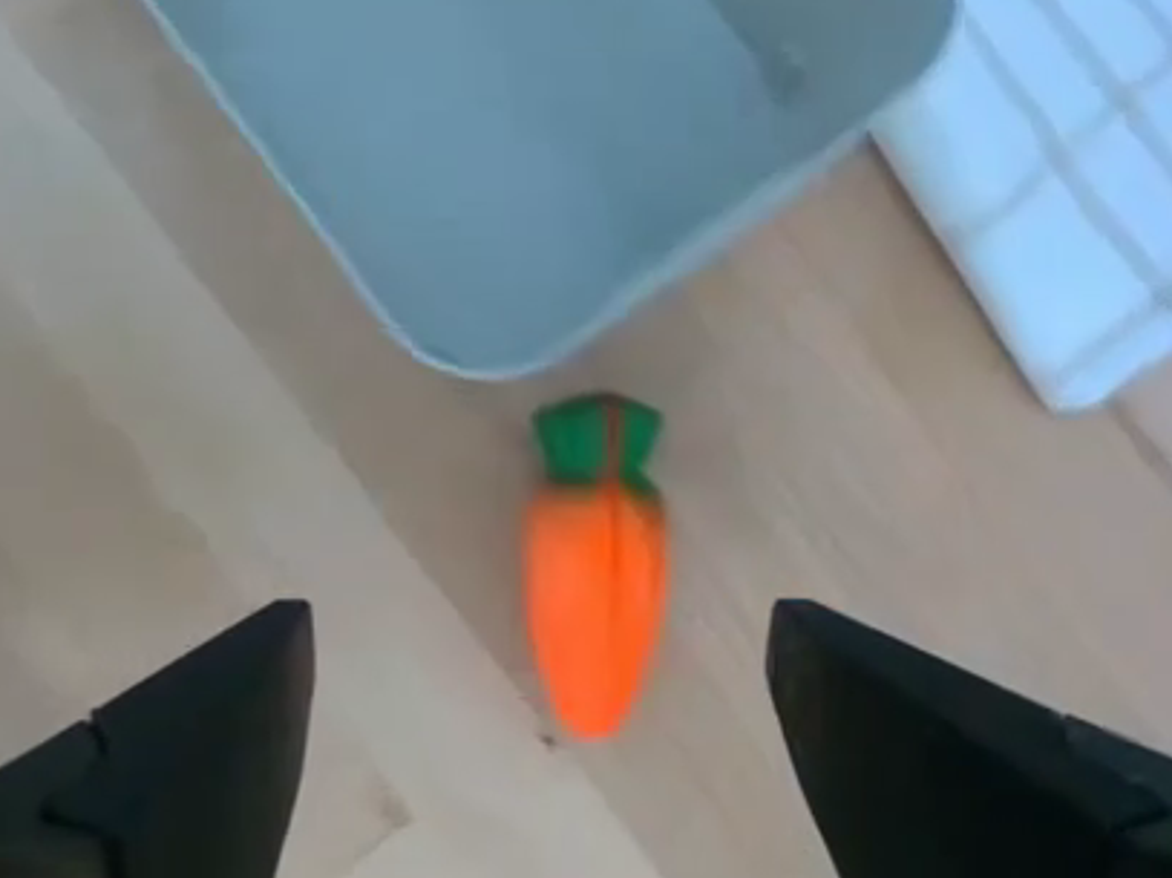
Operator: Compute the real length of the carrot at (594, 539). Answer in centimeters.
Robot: 9.1 centimeters
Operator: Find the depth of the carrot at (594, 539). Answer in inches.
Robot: 9.2 inches
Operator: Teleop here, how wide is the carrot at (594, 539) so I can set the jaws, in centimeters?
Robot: 3.6 centimeters
